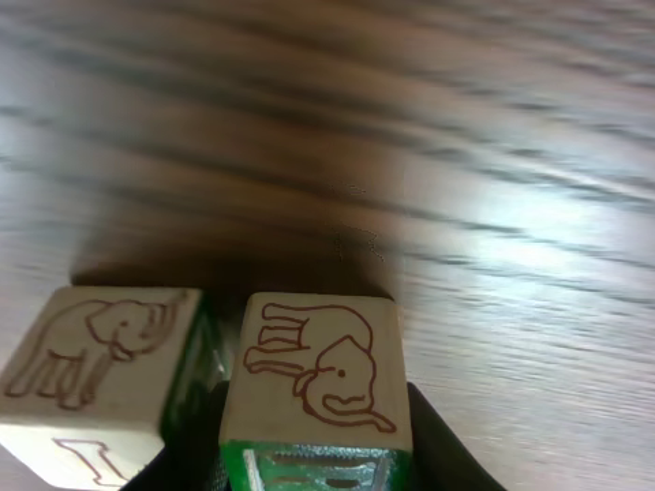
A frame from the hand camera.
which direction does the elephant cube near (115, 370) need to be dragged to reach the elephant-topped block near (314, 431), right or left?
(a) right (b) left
a
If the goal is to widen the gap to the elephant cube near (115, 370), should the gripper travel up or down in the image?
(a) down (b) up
a
